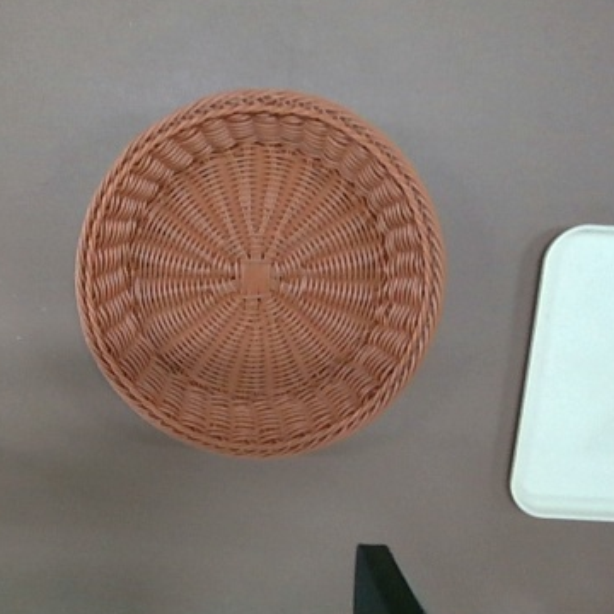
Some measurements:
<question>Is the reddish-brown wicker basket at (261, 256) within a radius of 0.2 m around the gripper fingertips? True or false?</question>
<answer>False.</answer>
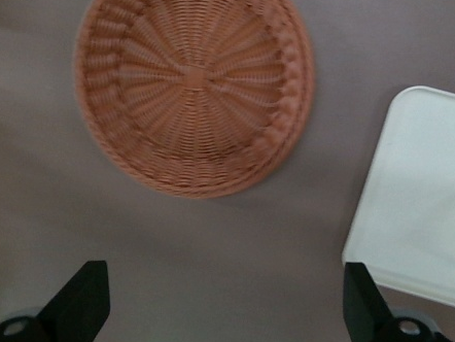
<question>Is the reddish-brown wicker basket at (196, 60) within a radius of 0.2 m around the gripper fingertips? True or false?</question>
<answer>False.</answer>
